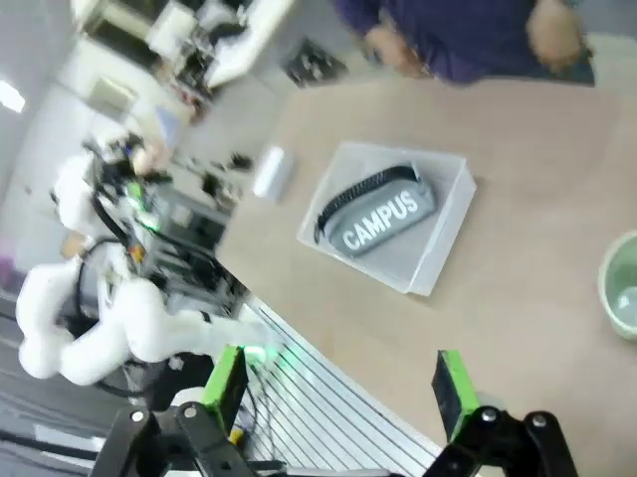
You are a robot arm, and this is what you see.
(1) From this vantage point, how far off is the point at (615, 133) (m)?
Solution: Judging by eye, the point at (615, 133) is 0.339 m from the camera.
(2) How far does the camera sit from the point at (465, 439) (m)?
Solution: The estimated depth of the point at (465, 439) from the camera is 0.088 m.
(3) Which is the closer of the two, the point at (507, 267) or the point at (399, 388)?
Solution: Between the point at (507, 267) and the point at (399, 388), the one closer to the camera is the point at (507, 267).
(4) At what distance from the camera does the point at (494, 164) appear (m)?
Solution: The point at (494, 164) sits 0.501 m from the camera.
